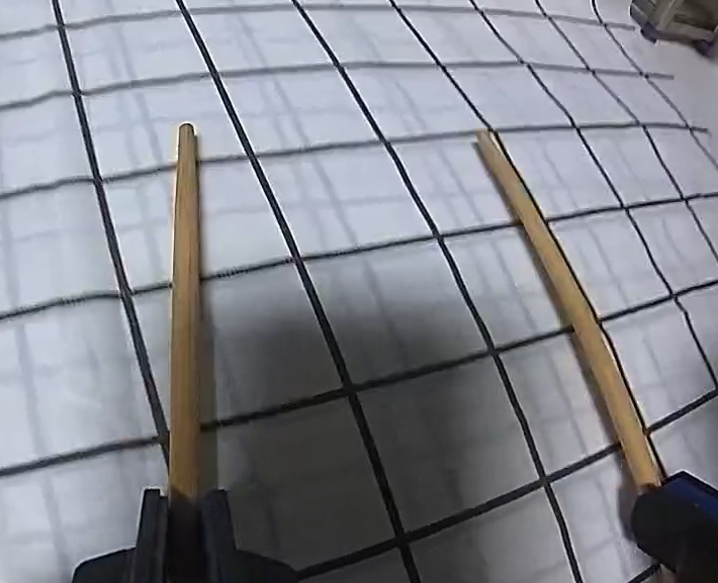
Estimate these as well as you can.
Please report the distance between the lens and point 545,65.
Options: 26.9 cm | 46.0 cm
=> 26.9 cm
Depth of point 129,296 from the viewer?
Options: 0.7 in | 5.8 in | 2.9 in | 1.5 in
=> 5.8 in
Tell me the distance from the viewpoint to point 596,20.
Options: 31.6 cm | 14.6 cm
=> 31.6 cm
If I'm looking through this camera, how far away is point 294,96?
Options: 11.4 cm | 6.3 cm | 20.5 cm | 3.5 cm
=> 20.5 cm
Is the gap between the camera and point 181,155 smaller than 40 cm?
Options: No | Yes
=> Yes
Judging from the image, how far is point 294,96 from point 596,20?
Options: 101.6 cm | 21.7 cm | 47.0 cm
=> 21.7 cm
